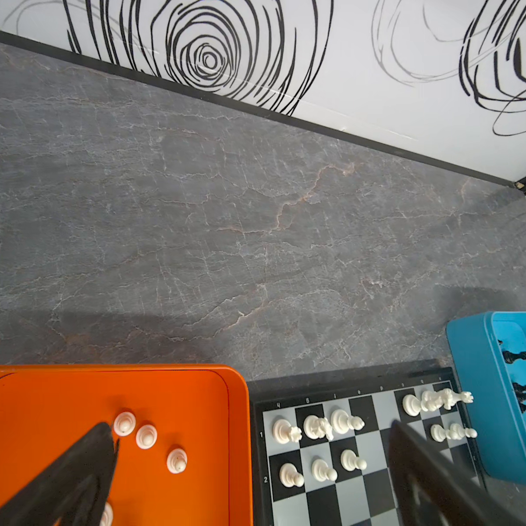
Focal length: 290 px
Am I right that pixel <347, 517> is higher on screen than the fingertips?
No.

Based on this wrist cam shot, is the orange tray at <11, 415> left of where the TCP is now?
Yes.

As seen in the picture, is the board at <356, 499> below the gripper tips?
Yes.

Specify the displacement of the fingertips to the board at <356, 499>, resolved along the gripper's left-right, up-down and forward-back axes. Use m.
0.10 meters right, then 0.21 meters down, then 0.09 meters forward.

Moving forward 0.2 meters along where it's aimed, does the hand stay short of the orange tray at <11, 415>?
No.

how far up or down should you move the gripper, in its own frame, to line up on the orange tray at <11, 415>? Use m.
0.09 meters down.

